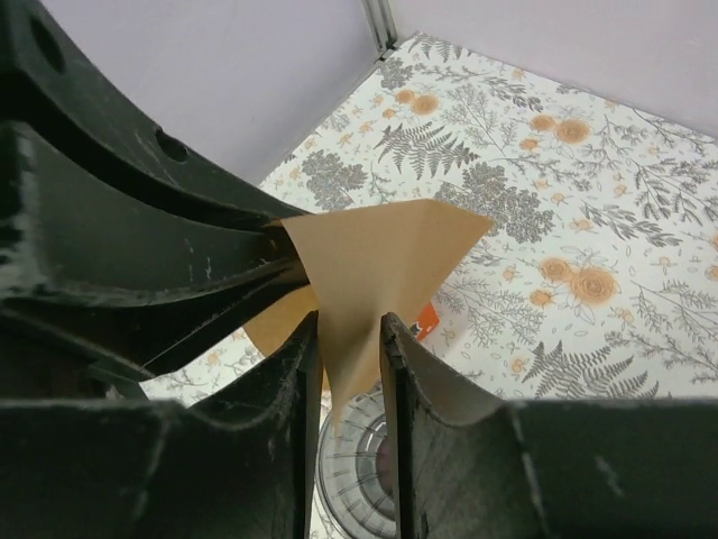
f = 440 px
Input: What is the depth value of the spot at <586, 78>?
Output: 58.2 centimetres
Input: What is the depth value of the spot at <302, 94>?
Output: 74.6 centimetres
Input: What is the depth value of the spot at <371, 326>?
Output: 15.8 centimetres
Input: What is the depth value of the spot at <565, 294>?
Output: 48.2 centimetres
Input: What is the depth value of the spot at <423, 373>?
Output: 9.3 centimetres
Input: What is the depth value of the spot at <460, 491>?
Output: 5.4 centimetres
